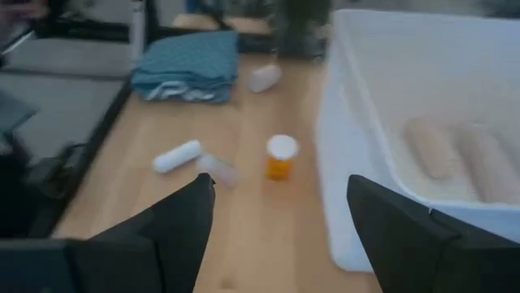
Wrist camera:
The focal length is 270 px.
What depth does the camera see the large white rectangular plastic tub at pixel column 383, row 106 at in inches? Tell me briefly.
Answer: Its depth is about 18.2 in.
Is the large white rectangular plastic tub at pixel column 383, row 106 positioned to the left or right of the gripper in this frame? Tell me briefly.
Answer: Hmm, right.
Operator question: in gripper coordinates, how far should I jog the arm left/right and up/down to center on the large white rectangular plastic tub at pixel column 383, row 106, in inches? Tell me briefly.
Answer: Go 8.1 in right and 1.6 in down.
